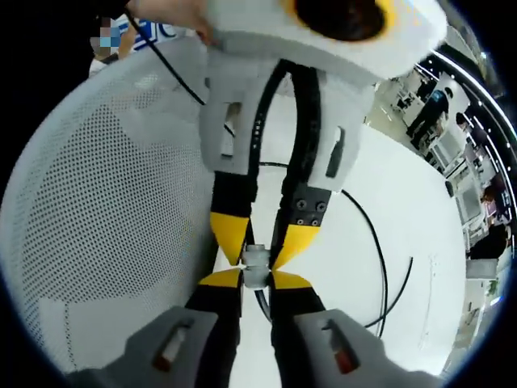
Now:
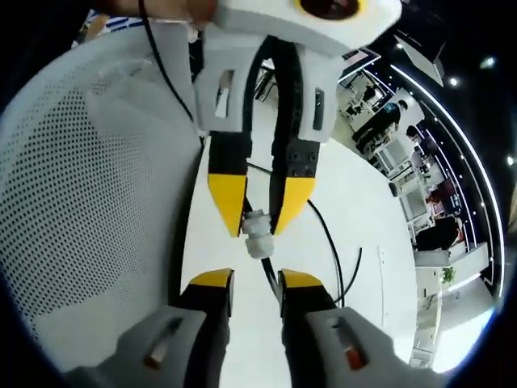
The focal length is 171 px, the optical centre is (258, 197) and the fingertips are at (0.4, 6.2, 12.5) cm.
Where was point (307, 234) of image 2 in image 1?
[354, 241]
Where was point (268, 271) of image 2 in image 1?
[261, 299]
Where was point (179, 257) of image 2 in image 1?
[211, 264]
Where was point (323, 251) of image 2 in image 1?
[370, 264]
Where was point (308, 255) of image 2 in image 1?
[352, 267]
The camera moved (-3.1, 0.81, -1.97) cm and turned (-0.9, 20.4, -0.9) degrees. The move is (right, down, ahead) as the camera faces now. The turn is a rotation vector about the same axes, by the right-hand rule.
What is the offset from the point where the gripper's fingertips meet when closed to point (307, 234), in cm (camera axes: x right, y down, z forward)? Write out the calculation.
Same point in image 1: (354, 241)
Lens distortion: too large to triangulate
Estimated depth ~ 33.1 cm
Right of the camera ~ 9.9 cm
Down from the camera ~ 7.5 cm
From the fingertips = (right, down, depth) - fingertips = (9.9, 7.5, 33.1) - (0.4, 6.2, 12.5) = (9.5, 1.3, 20.6) cm
Between the fingers? no
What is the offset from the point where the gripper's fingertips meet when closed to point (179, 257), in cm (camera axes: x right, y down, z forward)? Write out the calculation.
Same point in image 1: (211, 264)
Lens distortion: too large to triangulate
Estimated depth ~ 21.6 cm
Right of the camera ~ -11.3 cm
Down from the camera ~ 8.7 cm
From the fingertips = (right, down, depth) - fingertips = (-11.3, 8.7, 21.6) - (0.4, 6.2, 12.5) = (-11.7, 2.5, 9.1) cm
Between the fingers? no
